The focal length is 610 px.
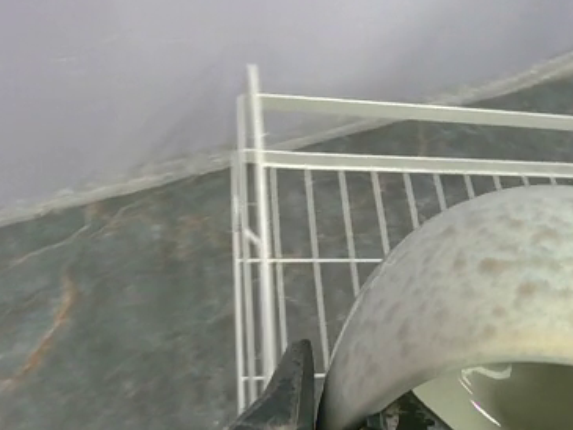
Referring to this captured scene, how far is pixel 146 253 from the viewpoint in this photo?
458mm

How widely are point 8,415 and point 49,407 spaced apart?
23 millimetres

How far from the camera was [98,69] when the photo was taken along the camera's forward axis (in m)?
0.40

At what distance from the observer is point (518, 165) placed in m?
0.55

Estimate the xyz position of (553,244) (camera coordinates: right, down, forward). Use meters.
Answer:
(0.044, 0.005, 0.096)

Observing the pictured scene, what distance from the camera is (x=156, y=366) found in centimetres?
40.9

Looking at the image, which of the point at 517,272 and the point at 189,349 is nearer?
the point at 517,272

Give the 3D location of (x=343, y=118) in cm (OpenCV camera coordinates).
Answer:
(5.0, -8.3, 54.1)

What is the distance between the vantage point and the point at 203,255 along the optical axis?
0.46 metres

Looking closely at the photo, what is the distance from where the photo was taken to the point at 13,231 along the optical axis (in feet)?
1.49

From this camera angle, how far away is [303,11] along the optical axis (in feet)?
1.40

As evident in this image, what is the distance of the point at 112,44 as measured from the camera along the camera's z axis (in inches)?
15.16

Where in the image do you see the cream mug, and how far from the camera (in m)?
(562,300), 0.087 m

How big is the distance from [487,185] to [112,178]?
1.037 ft

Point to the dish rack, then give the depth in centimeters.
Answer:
(452,163), 53.4 centimeters

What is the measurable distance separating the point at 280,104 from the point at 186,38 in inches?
2.79

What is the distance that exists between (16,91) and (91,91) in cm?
4.3

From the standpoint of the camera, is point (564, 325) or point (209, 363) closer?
point (564, 325)

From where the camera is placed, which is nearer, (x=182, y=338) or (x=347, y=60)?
(x=182, y=338)
